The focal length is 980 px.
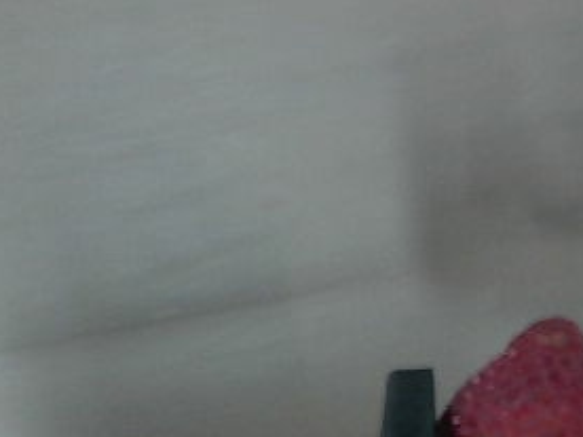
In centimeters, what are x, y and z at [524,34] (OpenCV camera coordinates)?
(4.8, -3.8, 19.5)

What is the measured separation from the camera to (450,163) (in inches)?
7.94

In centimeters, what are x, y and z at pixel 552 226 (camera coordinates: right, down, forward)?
(5.4, 0.2, 20.1)

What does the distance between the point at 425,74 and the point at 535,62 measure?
0.075 feet

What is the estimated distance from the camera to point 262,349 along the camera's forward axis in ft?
0.701

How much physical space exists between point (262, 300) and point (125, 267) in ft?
0.097

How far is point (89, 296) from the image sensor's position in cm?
21.7

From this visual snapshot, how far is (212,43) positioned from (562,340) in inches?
3.87

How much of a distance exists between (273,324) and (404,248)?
32 mm

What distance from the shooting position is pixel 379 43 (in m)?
0.200

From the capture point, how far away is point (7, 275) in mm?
219

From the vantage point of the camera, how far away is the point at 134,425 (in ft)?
0.723

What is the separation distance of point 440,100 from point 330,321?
0.052m

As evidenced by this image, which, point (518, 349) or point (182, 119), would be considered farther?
point (182, 119)

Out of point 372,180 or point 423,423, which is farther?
point 372,180

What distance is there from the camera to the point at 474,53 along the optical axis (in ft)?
0.648

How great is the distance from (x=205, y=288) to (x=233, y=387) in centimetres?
2.2

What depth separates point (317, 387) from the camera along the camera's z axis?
213 mm

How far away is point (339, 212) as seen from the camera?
0.678ft

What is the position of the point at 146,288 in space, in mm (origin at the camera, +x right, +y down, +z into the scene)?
(-30, 14, 215)

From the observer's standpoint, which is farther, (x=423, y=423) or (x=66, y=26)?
(x=66, y=26)
